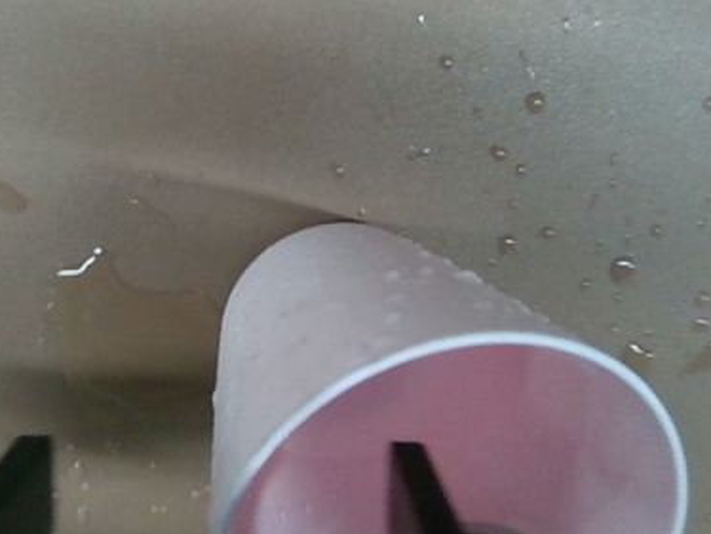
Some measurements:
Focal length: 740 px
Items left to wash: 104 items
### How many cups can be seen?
Just one

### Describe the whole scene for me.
A cup lies on its side on a smooth tan or grayish surface, with its pink inside facing the camera. Water droplets and a wet patch are scattered over the surface, and some drops cling to the outside of the cup. Dark, blurry shapes that look like gripper fingers show at the bottom of the view.

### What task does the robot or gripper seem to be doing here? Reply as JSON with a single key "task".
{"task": "picking up or placing a cup"}

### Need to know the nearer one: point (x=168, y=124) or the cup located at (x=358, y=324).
the cup located at (x=358, y=324)

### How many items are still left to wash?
There are 104 items left to wash.

